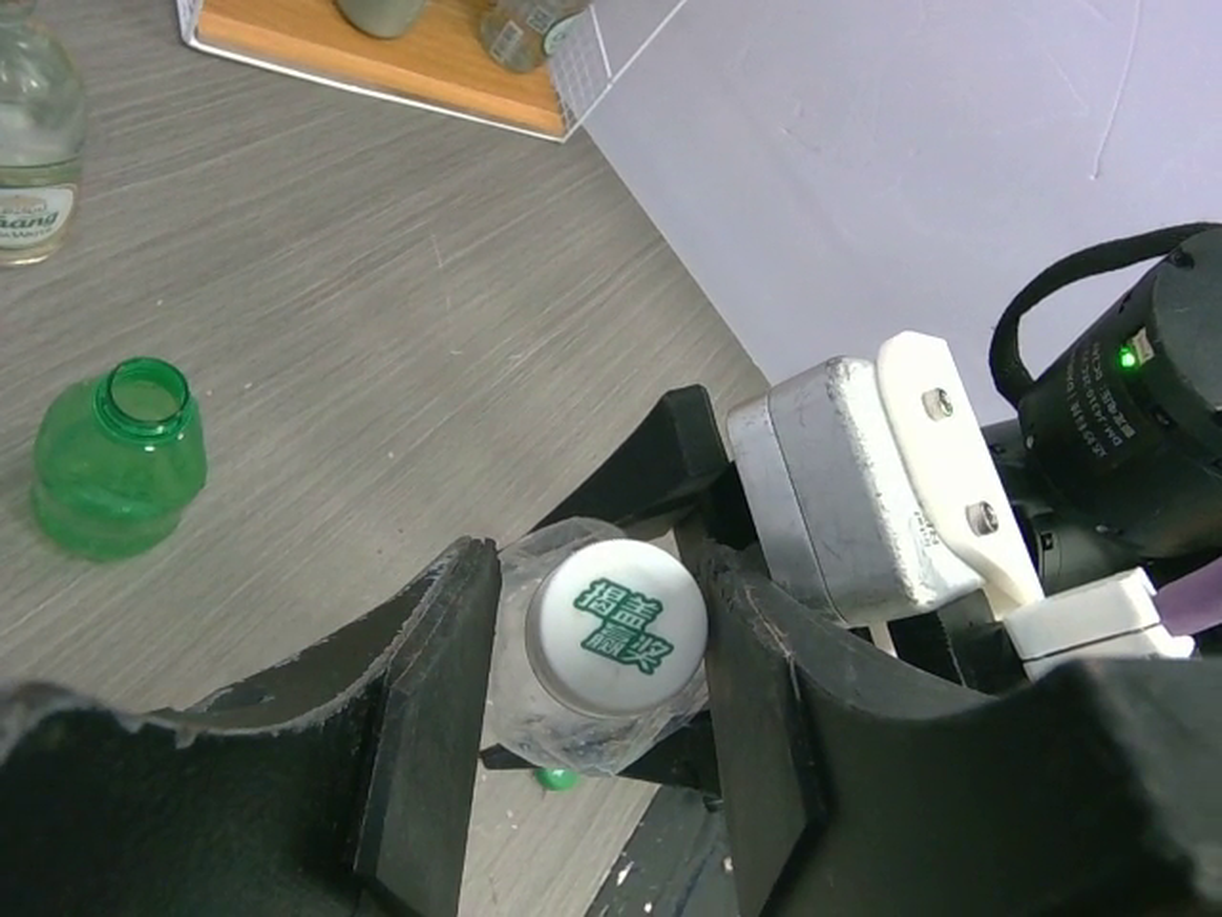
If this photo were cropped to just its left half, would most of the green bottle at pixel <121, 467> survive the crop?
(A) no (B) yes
(B)
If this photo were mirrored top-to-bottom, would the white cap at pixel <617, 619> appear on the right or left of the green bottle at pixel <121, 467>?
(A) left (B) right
(B)
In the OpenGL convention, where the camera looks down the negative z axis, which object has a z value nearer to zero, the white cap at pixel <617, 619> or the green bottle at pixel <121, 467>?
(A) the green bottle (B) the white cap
(B)
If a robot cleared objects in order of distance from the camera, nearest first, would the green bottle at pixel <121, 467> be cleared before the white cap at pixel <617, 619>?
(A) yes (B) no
(B)
